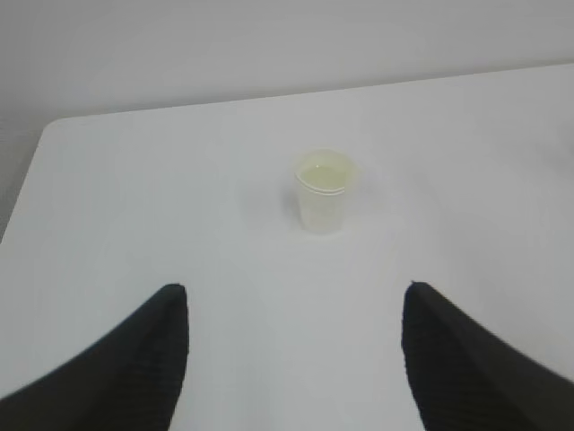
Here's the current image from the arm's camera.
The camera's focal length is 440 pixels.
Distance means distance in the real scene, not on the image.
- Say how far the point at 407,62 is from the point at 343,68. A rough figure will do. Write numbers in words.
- twelve centimetres
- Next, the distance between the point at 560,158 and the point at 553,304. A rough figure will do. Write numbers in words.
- twenty-five centimetres
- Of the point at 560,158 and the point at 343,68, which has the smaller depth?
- the point at 560,158
